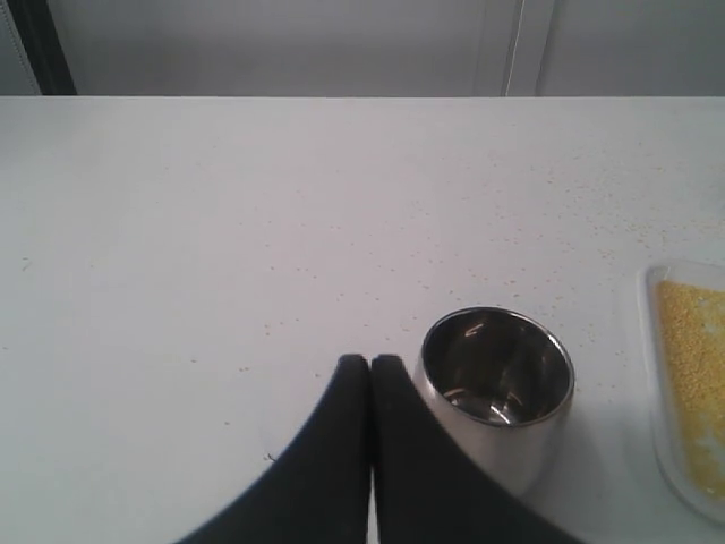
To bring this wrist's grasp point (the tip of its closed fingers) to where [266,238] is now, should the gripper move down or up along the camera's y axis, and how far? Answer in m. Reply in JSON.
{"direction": "up", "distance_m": 0.038}

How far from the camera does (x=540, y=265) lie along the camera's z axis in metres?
0.412

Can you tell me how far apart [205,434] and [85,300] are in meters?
0.144

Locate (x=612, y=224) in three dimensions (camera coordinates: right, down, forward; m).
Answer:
(0.204, -0.018, 0.455)

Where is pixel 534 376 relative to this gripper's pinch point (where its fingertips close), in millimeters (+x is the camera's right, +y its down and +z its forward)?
(82, 31, 150)

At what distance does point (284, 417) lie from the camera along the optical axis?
0.997 ft

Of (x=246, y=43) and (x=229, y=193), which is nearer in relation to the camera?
(x=229, y=193)

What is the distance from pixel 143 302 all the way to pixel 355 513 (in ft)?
1.117

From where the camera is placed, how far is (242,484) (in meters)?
0.273

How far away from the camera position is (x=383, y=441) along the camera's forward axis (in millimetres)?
84

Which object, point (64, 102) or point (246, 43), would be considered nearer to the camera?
point (64, 102)

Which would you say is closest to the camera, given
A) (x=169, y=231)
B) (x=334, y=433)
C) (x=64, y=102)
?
(x=334, y=433)

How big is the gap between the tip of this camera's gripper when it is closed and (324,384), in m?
0.208

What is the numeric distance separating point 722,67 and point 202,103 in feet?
2.946

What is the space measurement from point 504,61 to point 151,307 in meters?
0.807

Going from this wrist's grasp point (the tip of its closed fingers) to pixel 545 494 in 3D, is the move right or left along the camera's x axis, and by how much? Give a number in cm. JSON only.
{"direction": "right", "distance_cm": 8.8}

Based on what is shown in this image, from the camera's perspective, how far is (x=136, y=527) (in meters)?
0.257

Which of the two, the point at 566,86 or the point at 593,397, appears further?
the point at 566,86

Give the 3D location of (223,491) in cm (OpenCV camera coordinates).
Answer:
(-6.6, 11.8, 27.1)

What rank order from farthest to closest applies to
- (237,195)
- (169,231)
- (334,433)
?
(237,195)
(169,231)
(334,433)

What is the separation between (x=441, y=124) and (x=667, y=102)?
0.926ft

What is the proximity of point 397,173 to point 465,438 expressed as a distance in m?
0.320

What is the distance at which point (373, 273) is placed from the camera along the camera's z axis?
1.319ft

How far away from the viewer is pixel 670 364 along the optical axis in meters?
0.335

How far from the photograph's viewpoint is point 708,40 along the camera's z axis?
3.144 feet

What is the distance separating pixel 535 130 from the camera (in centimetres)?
59.4

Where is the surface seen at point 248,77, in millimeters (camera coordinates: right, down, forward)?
(-192, -291, 962)
